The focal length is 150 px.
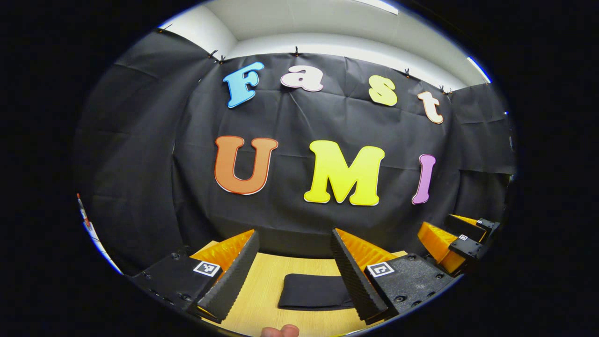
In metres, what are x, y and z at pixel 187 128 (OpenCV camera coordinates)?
(-0.640, -0.275, 0.650)

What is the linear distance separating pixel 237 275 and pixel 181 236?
956 mm

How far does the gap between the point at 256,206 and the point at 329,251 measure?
44.8cm

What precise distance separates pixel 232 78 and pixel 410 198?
4.477 feet

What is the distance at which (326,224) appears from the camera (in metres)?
0.638

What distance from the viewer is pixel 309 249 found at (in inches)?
25.04

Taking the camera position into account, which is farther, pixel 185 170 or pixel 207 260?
pixel 185 170

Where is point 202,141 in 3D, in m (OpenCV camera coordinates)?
(-0.526, -0.183, 0.676)

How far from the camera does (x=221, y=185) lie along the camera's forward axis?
662 mm

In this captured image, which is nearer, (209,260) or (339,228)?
(209,260)

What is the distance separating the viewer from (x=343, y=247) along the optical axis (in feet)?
0.337

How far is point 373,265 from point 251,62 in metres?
1.227

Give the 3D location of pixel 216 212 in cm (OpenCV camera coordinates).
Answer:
(-41.4, 23.5, 64.5)

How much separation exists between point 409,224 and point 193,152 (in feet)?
4.288

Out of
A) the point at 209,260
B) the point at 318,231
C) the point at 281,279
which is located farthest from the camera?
the point at 318,231

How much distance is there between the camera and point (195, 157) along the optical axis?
659mm

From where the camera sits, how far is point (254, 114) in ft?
2.329

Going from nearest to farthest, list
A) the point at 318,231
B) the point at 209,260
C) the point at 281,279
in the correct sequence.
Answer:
the point at 209,260, the point at 281,279, the point at 318,231

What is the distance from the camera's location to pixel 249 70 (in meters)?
0.750

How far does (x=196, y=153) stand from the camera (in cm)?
66.2

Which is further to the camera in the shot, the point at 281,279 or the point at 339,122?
the point at 339,122

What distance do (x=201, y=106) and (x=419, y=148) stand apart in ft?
4.333

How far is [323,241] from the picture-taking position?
638 mm
